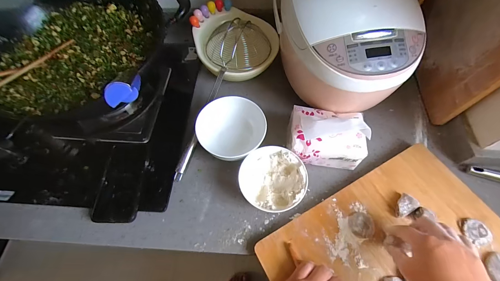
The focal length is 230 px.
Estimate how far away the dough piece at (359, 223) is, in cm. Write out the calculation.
Edges: (361, 211), (361, 238)
Physical size ~ 4.4 cm
Size in pixels = 238 - 211 = 27 px
Distance = focal length * physical size / size in pixels = 230 * 4.4 / 27 = 37.5 cm
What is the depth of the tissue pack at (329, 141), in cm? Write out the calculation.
Edges: (288, 126), (371, 136)
Physical size ~ 15.0 cm
Size in pixels = sqrt((371 - 288)**2 + (136 - 126)**2) = 84 px
Distance = focal length * physical size / size in pixels = 230 * 15.0 / 84 = 41.1 cm
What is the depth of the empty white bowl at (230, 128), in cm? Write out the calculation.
Edges: (194, 128), (267, 128)
Physical size ~ 14.4 cm
Size in pixels = 267 - 194 = 73 px
Distance = focal length * physical size / size in pixels = 230 * 14.4 / 73 = 45.4 cm
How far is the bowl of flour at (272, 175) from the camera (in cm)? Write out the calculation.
Edges: (237, 178), (308, 178)
Physical size ~ 12.7 cm
Size in pixels = 308 - 237 = 71 px
Distance = focal length * physical size / size in pixels = 230 * 12.7 / 71 = 41.1 cm
